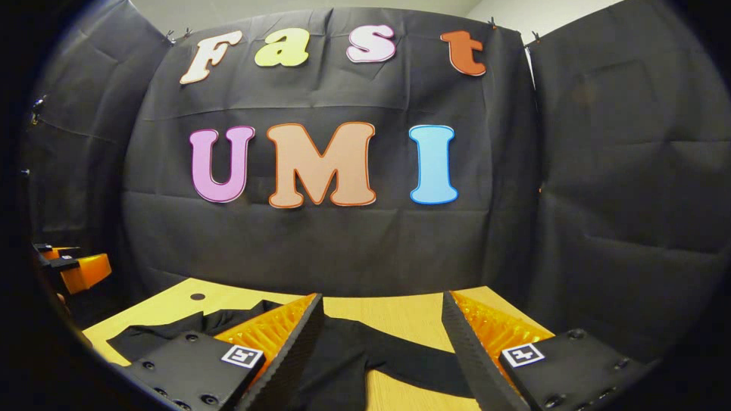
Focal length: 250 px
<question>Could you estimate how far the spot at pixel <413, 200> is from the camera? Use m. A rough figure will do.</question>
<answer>0.78</answer>
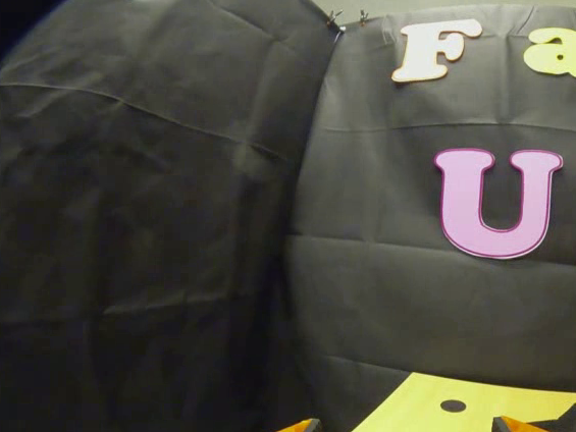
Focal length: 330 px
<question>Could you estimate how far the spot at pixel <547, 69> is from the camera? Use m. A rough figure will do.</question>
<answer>0.58</answer>
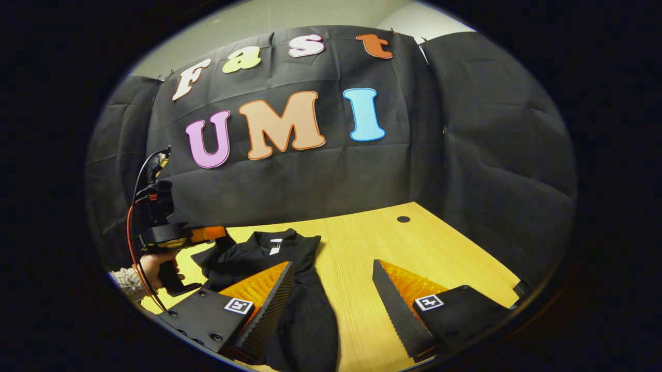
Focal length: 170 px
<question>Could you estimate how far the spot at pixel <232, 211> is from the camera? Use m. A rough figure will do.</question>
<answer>0.74</answer>
